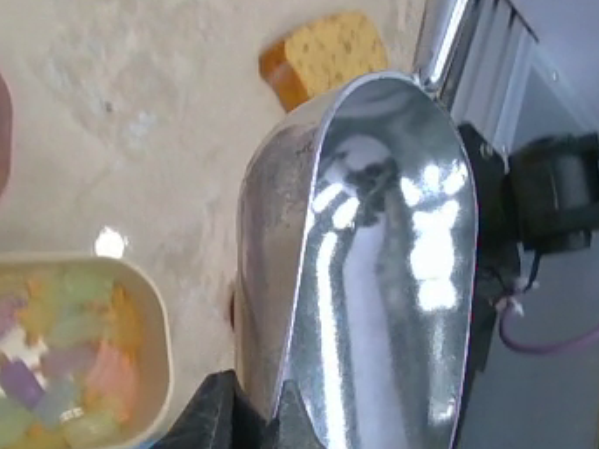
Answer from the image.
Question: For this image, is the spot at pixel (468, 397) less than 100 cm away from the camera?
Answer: Yep

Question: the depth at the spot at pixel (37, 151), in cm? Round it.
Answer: The depth is 39 cm.

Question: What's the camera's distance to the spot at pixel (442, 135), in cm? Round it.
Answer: The camera is 16 cm from the spot at pixel (442, 135).

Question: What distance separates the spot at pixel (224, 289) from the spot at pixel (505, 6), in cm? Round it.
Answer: They're about 51 cm apart.

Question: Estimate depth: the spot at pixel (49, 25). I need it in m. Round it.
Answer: 0.41 m or so.

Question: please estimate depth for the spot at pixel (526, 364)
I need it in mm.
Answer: 648 mm or so.

